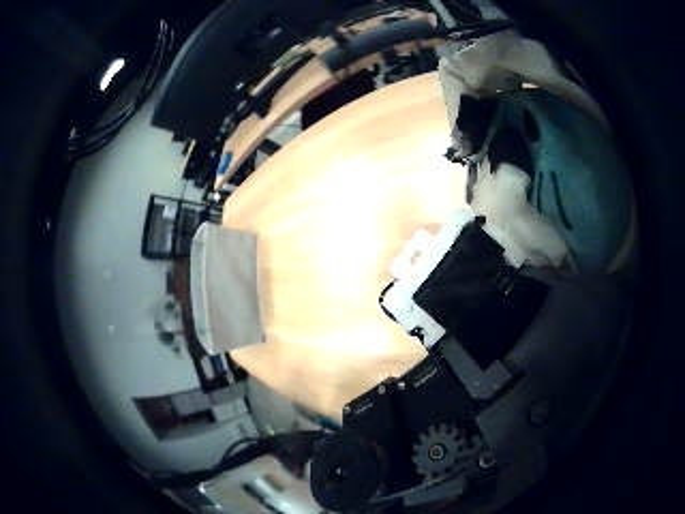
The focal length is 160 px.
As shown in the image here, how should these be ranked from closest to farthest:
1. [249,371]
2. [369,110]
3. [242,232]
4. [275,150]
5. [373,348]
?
[373,348] → [369,110] → [242,232] → [249,371] → [275,150]

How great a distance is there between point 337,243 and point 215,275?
312 millimetres

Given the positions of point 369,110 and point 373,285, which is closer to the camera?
point 373,285

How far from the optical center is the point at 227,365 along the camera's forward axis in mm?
1853

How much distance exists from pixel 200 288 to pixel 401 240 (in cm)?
64.2

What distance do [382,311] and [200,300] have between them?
23.58 inches

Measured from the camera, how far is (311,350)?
31.8cm

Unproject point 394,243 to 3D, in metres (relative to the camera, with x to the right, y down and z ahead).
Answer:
(0.081, -0.015, 0.242)

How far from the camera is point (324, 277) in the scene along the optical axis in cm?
31.1

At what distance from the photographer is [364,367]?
0.25 meters

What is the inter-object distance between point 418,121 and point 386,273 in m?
0.28

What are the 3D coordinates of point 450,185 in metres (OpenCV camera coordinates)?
(0.159, -0.100, 0.199)

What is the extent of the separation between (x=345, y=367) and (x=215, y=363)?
2.78m

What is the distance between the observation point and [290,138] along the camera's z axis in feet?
5.55

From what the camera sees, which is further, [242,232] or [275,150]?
[275,150]

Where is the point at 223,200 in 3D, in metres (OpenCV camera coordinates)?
(-1.842, -0.823, 2.092)

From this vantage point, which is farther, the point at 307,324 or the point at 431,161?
the point at 307,324

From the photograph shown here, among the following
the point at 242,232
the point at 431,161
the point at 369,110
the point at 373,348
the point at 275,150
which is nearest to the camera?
the point at 431,161

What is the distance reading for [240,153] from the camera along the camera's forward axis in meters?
0.50

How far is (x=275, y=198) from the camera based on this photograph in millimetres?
428

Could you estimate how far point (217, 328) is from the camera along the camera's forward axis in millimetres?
308

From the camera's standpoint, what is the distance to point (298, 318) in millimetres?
344

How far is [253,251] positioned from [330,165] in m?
0.32
